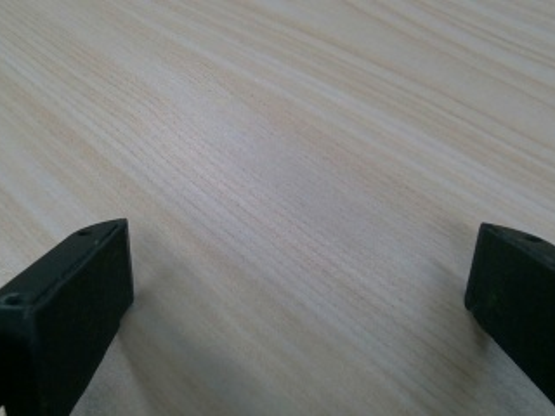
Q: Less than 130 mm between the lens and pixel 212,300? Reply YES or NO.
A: YES
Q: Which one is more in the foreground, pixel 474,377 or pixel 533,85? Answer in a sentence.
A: Pretty sure it's pixel 474,377.
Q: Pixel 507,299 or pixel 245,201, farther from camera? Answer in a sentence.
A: Pixel 245,201 is farther.
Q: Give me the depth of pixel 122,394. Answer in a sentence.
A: I'd say 91 mm.
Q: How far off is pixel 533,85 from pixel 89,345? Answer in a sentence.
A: I get 164 mm.
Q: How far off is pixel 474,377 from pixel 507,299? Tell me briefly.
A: About 31 mm.
